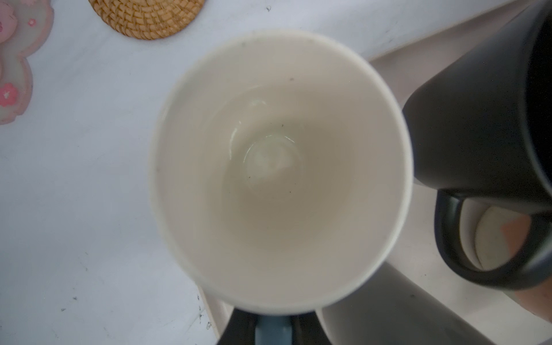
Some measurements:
**Quick one: depth of the spot at 151,91?
[A] 713 millimetres
[B] 166 millimetres
[C] 270 millimetres
[D] 438 millimetres**
[B]

**i need the depth for the spot at 165,266
[A] 91 millimetres
[B] 165 millimetres**
[B]

**Pick the nearer of the spot at 58,128 and the spot at 436,309.
[A] the spot at 58,128
[B] the spot at 436,309**
[B]

**How far is the spot at 42,288 from where the picture was taken?
[A] 357 millimetres
[B] 165 millimetres
[C] 773 millimetres**
[B]

**Which is the more faraway one, the spot at 103,210 or the spot at 389,314?
[A] the spot at 103,210
[B] the spot at 389,314**
[A]

**Checking: how far is the spot at 58,128 from the spot at 389,314?
[A] 585 millimetres
[B] 277 millimetres**
[B]

